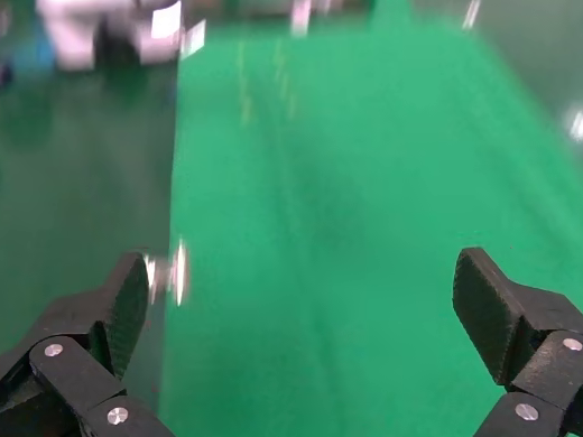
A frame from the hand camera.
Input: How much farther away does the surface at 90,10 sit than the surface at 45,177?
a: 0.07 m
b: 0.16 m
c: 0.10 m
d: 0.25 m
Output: d
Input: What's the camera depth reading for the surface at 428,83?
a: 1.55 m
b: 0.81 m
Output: b
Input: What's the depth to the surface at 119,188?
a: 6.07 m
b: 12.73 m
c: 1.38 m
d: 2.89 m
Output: c
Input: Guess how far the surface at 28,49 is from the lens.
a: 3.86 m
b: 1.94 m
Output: b
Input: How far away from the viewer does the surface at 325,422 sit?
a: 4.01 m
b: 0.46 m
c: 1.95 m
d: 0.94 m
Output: b
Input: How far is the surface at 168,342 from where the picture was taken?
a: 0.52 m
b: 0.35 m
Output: a
